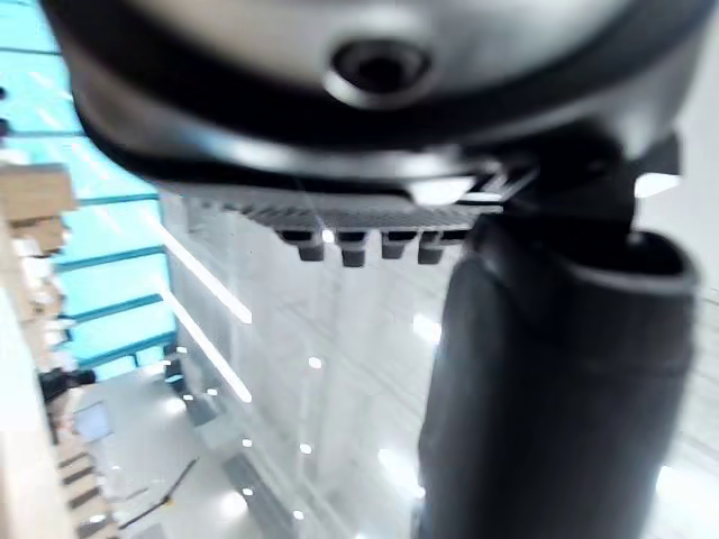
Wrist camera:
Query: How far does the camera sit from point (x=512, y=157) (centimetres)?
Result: 5.0 centimeters.
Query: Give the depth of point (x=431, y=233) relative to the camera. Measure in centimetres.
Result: Looks like 10.2 centimeters.
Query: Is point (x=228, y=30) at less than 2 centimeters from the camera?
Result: no
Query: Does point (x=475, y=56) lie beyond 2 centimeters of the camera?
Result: yes
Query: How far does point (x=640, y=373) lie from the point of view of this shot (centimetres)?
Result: 4.6 centimeters.
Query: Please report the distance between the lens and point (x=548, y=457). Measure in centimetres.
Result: The depth is 5.1 centimeters.
